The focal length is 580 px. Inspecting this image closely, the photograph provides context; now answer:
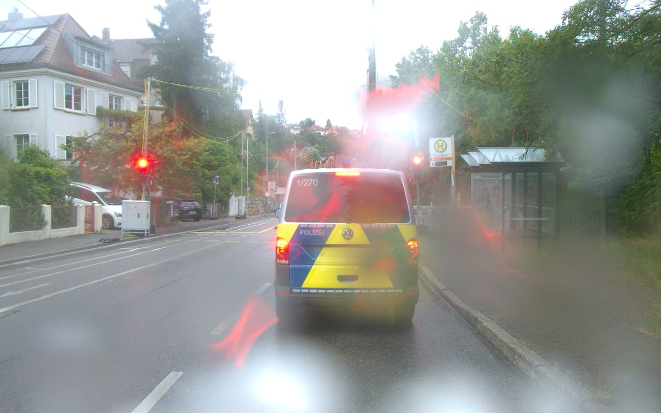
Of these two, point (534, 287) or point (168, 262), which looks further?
point (168, 262)

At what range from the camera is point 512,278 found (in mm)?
10909

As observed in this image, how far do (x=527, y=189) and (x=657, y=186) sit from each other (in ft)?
11.2

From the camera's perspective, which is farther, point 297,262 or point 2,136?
point 2,136

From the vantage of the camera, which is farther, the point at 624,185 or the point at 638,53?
the point at 624,185

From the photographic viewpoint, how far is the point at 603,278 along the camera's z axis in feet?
34.8

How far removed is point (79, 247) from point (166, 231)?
28.1 ft

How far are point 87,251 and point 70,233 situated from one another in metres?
4.83

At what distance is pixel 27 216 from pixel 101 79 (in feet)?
70.1

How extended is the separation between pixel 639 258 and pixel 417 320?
6.48m

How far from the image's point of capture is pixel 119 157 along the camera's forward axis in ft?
93.7

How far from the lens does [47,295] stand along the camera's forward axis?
9.23 metres

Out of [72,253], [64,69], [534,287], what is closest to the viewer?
[534,287]

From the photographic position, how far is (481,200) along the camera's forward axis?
62.4 feet

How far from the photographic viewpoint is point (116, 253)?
1640 cm

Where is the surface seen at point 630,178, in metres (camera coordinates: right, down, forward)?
(10.41, -0.95, 20.08)

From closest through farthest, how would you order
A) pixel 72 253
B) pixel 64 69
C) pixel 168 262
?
pixel 168 262
pixel 72 253
pixel 64 69

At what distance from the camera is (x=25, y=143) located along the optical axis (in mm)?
34358

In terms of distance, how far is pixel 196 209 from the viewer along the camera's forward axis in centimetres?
3648

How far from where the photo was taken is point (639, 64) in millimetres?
11734

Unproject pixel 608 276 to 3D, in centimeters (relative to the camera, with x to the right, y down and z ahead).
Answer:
(509, 122, 1060)

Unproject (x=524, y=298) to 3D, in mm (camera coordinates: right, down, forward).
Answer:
(2920, 1325, 8734)

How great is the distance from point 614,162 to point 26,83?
104ft
